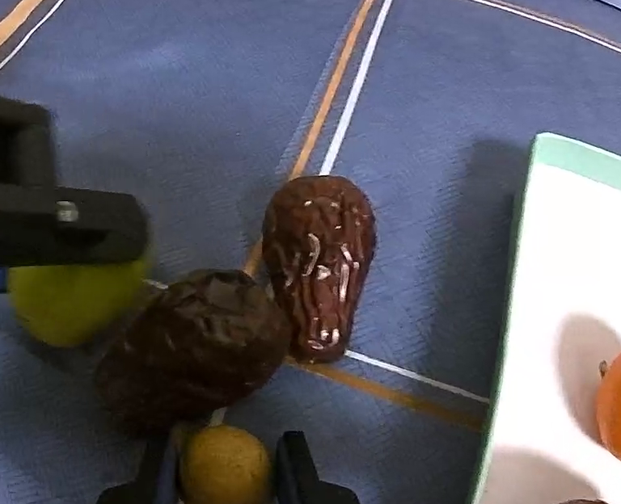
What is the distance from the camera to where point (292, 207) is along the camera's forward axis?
0.472 feet

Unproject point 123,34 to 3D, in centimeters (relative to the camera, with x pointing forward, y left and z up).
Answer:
(24.3, 9.7, 12.4)

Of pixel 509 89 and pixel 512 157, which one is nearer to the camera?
pixel 512 157

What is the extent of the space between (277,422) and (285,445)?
0.029 meters

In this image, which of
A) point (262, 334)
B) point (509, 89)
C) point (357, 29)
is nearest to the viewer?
point (262, 334)

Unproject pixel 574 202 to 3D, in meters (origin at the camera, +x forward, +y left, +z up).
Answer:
(0.169, -0.101, 0.021)

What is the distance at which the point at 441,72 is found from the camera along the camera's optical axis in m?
0.214

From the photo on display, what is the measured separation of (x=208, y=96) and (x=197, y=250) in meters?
0.080

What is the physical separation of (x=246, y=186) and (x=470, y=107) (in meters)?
0.103

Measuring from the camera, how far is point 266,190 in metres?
0.180

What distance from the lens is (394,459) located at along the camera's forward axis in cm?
13.0

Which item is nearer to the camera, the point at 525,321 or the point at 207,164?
the point at 525,321

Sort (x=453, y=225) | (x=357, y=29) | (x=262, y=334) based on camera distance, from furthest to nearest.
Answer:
1. (x=357, y=29)
2. (x=453, y=225)
3. (x=262, y=334)

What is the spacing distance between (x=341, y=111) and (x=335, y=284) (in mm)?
92

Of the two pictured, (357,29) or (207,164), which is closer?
(207,164)

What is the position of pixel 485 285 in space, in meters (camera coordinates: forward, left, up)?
(0.159, -0.059, -0.010)

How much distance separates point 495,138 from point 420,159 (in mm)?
37

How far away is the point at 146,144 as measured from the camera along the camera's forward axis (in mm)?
194

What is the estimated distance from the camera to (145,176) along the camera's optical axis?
186 mm

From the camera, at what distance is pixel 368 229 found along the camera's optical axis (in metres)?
0.146

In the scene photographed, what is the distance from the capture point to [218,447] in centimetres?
10.9

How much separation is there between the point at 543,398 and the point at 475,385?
2.3 centimetres

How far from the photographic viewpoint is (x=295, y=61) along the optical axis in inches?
8.61
